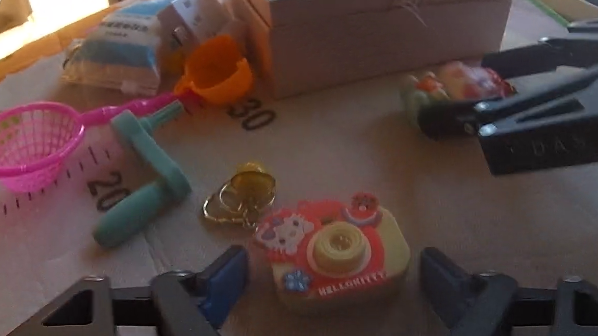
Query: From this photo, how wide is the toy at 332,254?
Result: About 2.0 inches.
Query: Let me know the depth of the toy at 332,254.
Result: About 5.4 inches.
